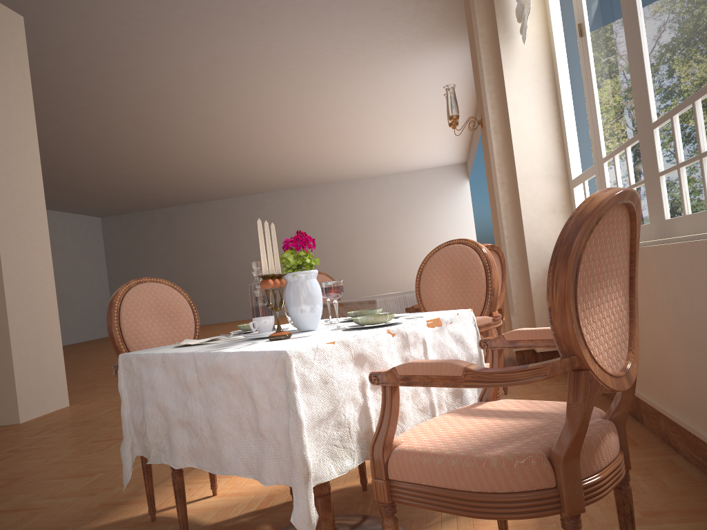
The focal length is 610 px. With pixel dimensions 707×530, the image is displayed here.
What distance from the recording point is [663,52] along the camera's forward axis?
240 centimetres

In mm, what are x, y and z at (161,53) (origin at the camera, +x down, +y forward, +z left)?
(-2797, 7815, 2455)

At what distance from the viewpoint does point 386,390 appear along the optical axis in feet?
4.42

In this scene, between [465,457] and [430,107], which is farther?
[430,107]

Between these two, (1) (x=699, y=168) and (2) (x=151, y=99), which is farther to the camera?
(2) (x=151, y=99)

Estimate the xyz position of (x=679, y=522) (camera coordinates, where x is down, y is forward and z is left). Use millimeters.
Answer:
(722, 1764, -940)

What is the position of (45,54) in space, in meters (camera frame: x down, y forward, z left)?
(-2.64, 7.41, 3.73)

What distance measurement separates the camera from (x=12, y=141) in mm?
5292

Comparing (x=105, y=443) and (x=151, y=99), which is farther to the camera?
(x=151, y=99)

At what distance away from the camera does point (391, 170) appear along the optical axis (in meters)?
18.6

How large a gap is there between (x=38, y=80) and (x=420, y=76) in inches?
222

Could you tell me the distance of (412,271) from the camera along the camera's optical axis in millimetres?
19083

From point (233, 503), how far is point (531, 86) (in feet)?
11.4

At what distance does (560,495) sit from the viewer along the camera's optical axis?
3.89 ft

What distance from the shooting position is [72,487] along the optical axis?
115 inches

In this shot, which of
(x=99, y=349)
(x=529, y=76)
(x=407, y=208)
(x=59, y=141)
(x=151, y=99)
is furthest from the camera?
(x=407, y=208)

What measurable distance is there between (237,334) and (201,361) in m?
0.54

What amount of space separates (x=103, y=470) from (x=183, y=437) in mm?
1842

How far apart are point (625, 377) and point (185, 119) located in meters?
10.5

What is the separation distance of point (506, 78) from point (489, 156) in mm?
578

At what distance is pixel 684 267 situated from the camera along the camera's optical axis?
6.72ft

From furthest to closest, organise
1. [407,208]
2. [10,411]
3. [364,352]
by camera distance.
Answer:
[407,208]
[10,411]
[364,352]

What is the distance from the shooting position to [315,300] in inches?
70.3
